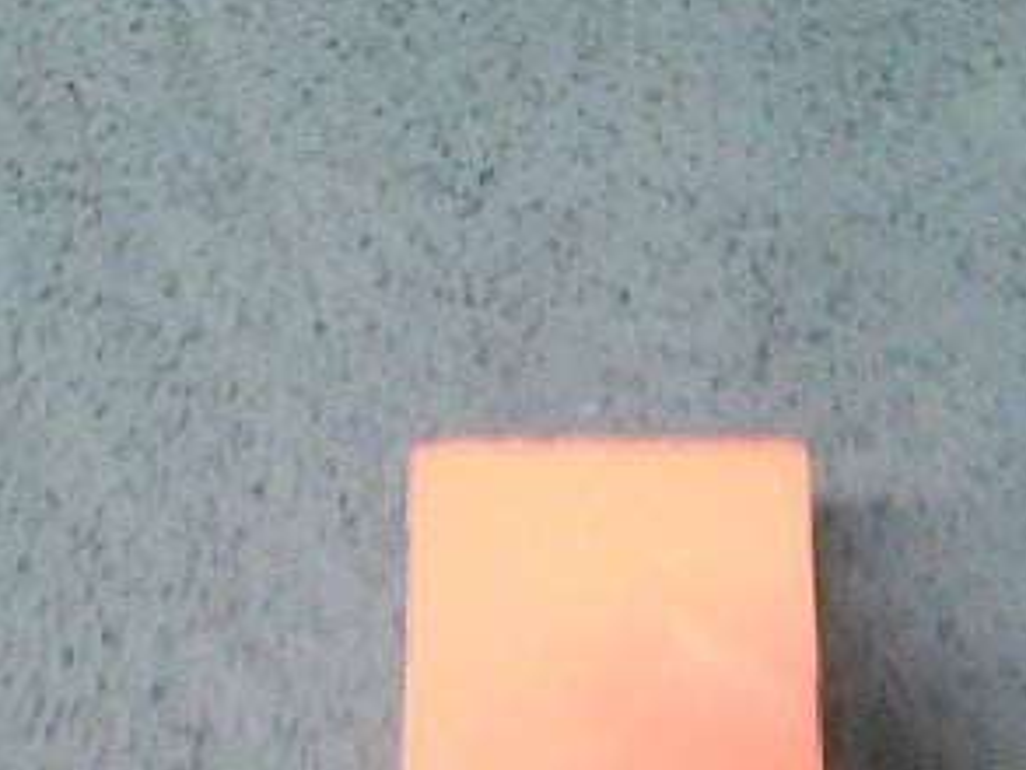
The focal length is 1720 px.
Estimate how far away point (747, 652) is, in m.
0.242
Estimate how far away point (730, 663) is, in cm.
24.1
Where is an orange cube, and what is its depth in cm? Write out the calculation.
Location: (611, 687)
Endpoints: (404, 694), (821, 694)
Size in pixels = 821 - 404 = 417 px
Physical size ≈ 5.8 cm
Distance = focal length · physical size / size in pixels = 1720 · 5.8 / 417 = 23.9 cm
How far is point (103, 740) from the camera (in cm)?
30.2
